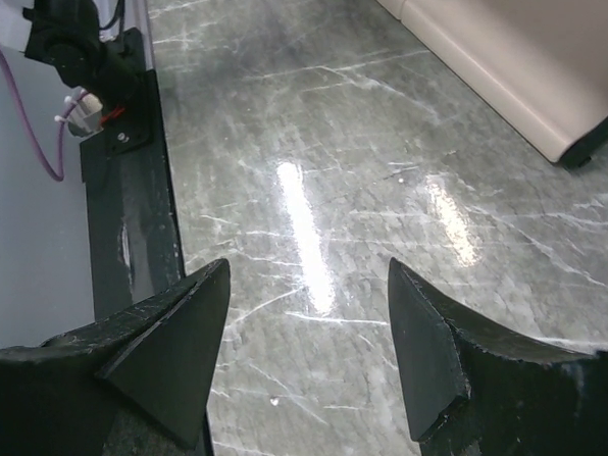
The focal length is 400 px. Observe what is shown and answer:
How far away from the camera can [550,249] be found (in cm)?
33.4

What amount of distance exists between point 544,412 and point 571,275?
1.112 ft

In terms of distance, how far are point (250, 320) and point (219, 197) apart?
0.146 meters

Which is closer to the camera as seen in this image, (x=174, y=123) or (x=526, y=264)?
(x=526, y=264)

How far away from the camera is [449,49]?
39.3 cm

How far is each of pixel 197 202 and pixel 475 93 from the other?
1.068ft

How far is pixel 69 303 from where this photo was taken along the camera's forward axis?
49.8cm

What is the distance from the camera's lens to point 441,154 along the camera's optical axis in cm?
39.0

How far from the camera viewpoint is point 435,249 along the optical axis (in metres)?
0.368

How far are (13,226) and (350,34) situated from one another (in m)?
0.500

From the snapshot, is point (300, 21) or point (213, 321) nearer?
point (213, 321)

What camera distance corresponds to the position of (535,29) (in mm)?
363

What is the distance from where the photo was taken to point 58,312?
50.0cm

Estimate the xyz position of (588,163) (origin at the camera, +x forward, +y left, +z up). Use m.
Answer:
(0.341, -0.252, 0.057)

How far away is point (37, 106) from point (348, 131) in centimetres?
49.3

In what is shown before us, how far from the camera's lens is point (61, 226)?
1.756 feet

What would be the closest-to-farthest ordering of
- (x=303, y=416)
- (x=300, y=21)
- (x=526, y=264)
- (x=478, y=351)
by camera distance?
(x=478, y=351), (x=526, y=264), (x=303, y=416), (x=300, y=21)

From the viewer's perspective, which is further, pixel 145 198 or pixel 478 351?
pixel 145 198

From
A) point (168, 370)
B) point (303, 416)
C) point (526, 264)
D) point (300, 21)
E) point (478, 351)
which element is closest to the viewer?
point (478, 351)

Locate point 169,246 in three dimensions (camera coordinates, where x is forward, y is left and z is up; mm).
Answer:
(467, 154, -21)

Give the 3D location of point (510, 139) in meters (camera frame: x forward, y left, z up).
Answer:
(0.370, -0.196, 0.084)

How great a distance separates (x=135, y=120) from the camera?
0.532 meters

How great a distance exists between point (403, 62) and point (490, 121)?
0.385 feet
